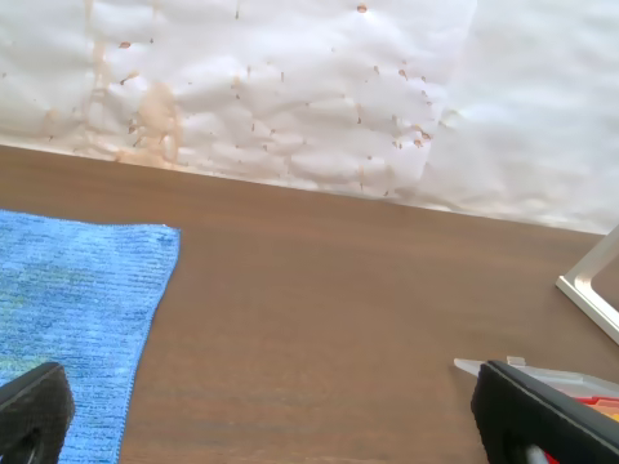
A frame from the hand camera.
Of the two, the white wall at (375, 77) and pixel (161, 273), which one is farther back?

The white wall at (375, 77).

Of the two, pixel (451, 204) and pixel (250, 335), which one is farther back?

Pixel (451, 204).

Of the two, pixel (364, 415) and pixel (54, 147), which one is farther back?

Pixel (54, 147).

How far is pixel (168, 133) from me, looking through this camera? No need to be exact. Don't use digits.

Fifty-seven centimetres.

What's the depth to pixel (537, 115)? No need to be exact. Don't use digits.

Sixty-three centimetres.

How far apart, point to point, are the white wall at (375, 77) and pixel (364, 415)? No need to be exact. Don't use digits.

Forty-four centimetres.

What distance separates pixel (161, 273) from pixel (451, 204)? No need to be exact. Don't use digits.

Forty-seven centimetres.

